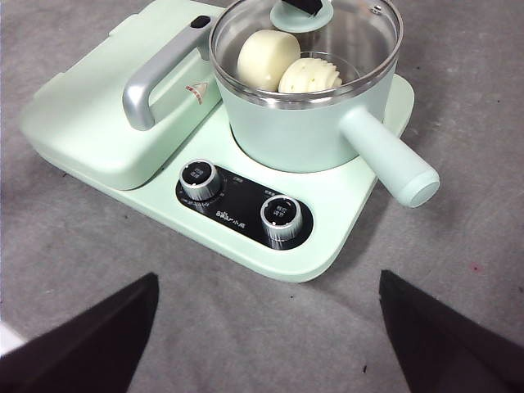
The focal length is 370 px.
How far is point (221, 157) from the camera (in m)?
0.357
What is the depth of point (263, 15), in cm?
33.4
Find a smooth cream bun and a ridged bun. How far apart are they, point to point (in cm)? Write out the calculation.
Smooth cream bun: pixel (268, 60), depth ≈ 32.1 cm
Ridged bun: pixel (310, 75), depth ≈ 30.6 cm
Offset in the image plane ≈ 4.0 cm
Depth offset = 32.1 − 30.6 = 1.5 cm
Total distance = √(offset in the image plane² + depth offset²) = √(4.0² + 1.5²) = 4.3 cm
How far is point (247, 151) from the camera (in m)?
0.348
